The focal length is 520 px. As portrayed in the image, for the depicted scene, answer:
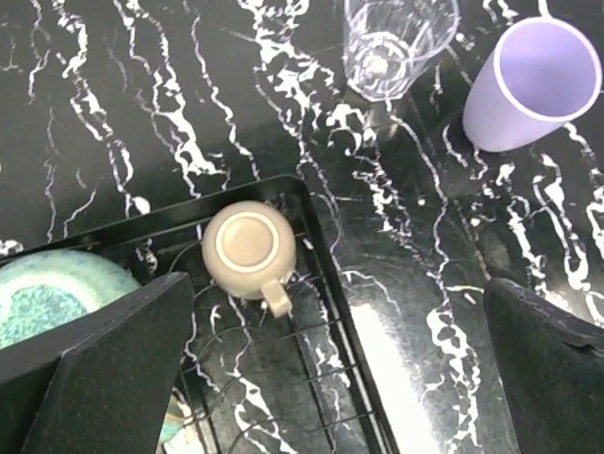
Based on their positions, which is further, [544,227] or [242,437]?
[544,227]

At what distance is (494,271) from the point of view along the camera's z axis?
42.5 centimetres

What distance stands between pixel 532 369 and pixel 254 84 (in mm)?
383

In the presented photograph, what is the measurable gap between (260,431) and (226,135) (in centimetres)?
23.7

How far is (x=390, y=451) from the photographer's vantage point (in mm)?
396

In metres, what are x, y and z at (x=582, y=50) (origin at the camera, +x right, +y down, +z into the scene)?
(0.200, -0.127, 0.353)

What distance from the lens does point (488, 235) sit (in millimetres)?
431

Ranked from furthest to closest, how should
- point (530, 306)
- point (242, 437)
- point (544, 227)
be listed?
point (544, 227), point (242, 437), point (530, 306)

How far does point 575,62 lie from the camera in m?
0.360

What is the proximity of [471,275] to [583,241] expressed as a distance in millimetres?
108

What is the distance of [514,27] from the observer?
35.1 centimetres

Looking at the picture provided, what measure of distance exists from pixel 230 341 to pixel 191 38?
0.258m

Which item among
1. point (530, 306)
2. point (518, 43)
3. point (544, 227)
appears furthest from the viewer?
point (544, 227)

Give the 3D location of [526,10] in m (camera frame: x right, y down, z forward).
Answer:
(0.213, -0.206, 0.473)

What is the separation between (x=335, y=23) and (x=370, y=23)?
35 millimetres

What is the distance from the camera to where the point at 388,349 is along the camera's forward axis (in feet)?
1.348

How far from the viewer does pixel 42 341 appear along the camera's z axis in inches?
3.73

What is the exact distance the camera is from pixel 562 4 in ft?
1.562

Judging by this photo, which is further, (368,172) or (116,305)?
(368,172)

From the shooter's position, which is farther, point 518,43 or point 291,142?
point 291,142

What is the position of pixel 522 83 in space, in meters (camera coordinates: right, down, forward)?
(0.180, -0.117, 0.408)

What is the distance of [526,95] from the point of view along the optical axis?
0.414m

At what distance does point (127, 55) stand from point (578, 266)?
425 millimetres
